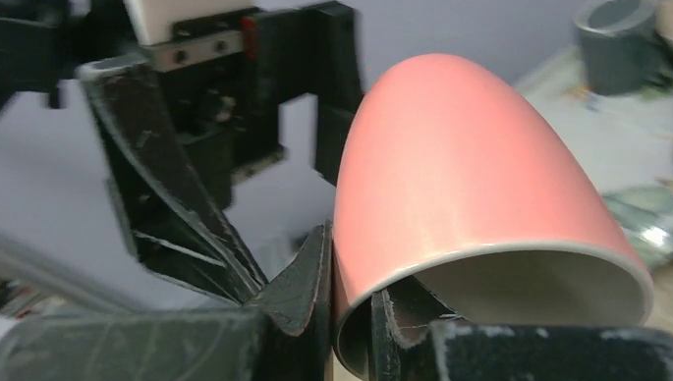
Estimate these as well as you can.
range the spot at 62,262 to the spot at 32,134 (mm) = 235
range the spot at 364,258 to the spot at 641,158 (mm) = 455
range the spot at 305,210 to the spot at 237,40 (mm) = 524
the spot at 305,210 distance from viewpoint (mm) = 711
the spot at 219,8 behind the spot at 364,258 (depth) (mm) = 91
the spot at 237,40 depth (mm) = 197
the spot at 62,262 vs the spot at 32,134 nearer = spot at 32,134
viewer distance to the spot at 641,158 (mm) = 428
